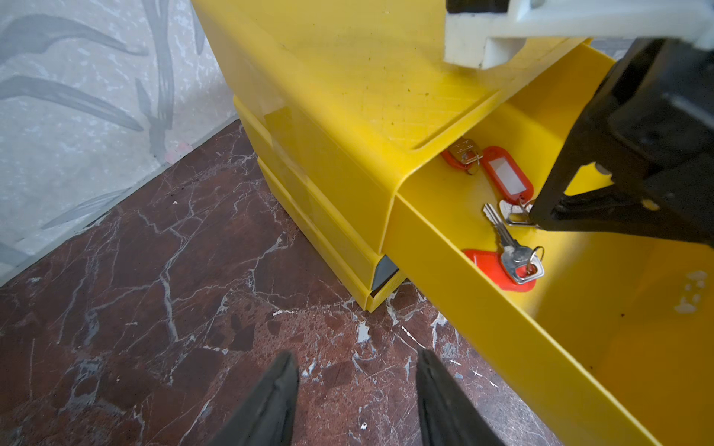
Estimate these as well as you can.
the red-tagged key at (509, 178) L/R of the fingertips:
Right
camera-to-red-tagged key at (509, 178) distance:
181 millimeters
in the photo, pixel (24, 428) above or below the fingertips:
Below
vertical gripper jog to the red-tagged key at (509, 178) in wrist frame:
Up 32 millimeters
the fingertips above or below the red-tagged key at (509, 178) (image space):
Below
